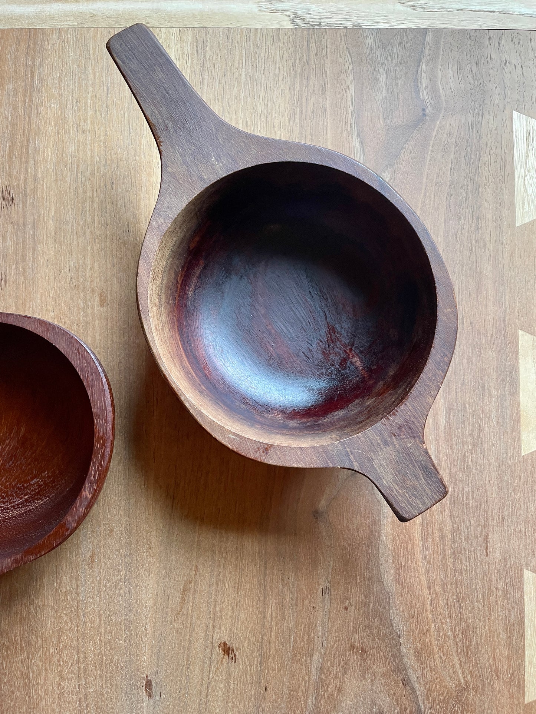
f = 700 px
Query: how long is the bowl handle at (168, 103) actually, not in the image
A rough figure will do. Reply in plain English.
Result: Roughly 4 in.
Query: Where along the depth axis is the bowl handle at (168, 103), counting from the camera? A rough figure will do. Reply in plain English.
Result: Depth: 17 in.
